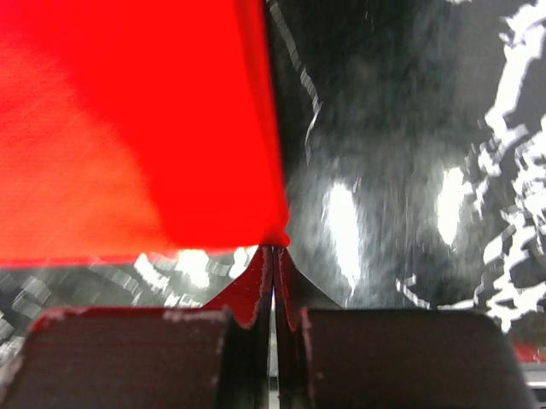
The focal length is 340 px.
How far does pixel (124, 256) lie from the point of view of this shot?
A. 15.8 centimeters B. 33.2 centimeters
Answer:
A
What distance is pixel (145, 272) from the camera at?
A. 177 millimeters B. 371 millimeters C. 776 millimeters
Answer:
A
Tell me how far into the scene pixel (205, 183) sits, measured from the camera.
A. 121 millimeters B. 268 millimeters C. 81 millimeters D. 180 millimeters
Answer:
A
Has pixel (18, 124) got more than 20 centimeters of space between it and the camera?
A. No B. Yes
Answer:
A
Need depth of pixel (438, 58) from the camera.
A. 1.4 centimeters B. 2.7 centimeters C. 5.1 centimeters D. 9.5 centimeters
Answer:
D
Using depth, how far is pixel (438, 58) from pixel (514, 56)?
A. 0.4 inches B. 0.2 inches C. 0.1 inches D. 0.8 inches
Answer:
D
